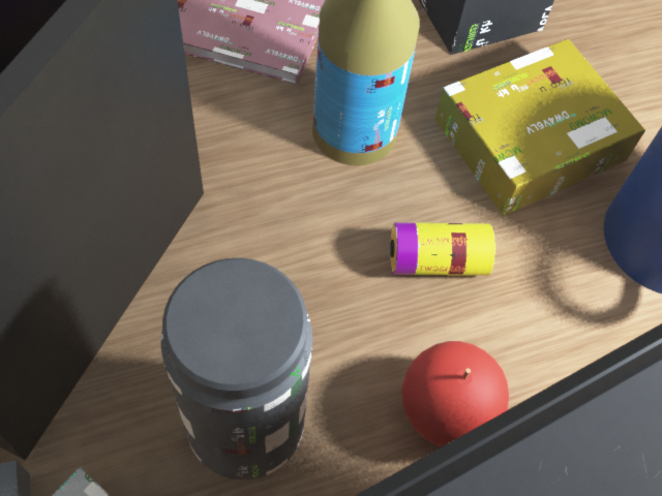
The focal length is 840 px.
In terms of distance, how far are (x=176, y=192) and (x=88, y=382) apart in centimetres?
12.5

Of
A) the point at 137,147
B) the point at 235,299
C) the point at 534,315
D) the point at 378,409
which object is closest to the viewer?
the point at 235,299

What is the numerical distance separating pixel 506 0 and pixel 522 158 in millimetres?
132

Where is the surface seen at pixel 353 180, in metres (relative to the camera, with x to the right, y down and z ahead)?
(0.015, -0.046, 0.577)

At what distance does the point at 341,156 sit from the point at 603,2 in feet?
0.88

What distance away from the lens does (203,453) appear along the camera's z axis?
0.45 m

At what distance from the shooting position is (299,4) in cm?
63.7

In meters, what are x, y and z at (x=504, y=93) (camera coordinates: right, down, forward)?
(0.118, -0.105, 0.573)

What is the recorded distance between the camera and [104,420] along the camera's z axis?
0.49m

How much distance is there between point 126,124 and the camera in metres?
0.42

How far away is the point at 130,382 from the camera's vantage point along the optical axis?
0.50 m

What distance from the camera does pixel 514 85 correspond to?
1.895 ft

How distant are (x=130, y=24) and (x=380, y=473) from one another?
0.28m

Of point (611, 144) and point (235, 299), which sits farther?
point (611, 144)

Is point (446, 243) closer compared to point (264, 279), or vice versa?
point (264, 279)

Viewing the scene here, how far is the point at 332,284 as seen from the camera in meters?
0.54

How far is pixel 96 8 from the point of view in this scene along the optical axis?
1.140 feet
